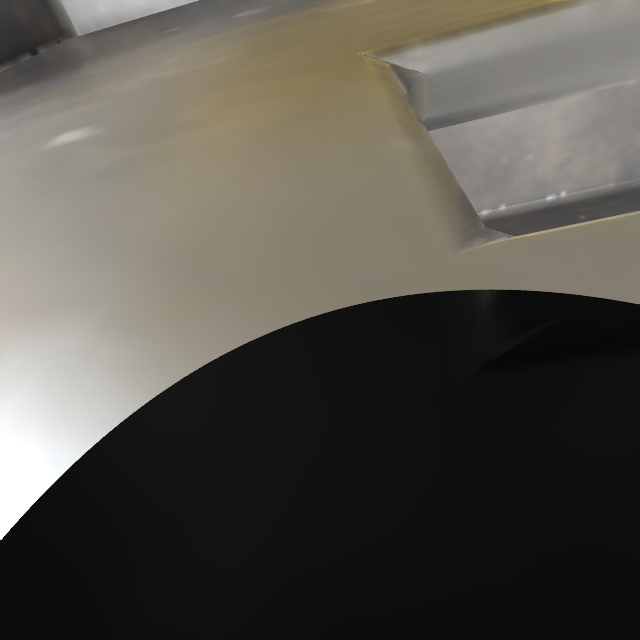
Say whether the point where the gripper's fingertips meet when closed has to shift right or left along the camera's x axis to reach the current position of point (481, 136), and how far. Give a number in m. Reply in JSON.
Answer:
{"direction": "right", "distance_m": 0.072}

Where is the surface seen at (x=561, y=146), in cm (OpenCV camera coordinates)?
(11.0, -7.9, 20.6)

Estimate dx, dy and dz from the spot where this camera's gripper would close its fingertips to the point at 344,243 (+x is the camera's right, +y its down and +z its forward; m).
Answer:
(0.002, 0.019, -0.133)

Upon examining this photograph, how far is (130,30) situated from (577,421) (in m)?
0.164

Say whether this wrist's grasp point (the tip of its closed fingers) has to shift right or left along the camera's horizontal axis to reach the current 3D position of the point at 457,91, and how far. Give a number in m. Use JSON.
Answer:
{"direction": "right", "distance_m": 0.017}

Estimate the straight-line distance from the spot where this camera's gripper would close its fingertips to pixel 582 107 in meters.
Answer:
0.138

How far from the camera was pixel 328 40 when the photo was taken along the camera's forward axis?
0.062 metres

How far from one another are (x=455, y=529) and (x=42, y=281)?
0.028 m

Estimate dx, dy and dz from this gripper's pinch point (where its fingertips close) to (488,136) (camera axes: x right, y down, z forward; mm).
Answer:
(75, -59, 46)

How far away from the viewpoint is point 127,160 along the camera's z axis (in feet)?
0.141

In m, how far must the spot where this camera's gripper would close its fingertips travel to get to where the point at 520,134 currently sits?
0.117

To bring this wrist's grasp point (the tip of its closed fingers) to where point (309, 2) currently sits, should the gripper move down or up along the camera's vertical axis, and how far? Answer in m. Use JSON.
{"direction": "up", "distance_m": 0.043}

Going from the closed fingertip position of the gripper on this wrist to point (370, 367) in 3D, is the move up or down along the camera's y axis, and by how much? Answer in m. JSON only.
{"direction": "down", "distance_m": 0.026}

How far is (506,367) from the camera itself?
1.16 inches

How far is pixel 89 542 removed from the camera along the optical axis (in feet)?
0.092

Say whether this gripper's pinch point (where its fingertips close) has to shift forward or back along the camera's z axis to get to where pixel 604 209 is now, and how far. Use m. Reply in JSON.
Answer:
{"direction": "forward", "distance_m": 0.058}

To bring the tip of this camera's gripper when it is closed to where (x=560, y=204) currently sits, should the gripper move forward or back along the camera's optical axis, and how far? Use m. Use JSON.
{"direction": "forward", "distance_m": 0.066}

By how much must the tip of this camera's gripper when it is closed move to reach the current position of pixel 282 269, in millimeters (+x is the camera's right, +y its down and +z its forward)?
(-2, 20, -133)

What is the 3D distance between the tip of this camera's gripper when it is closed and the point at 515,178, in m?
0.119
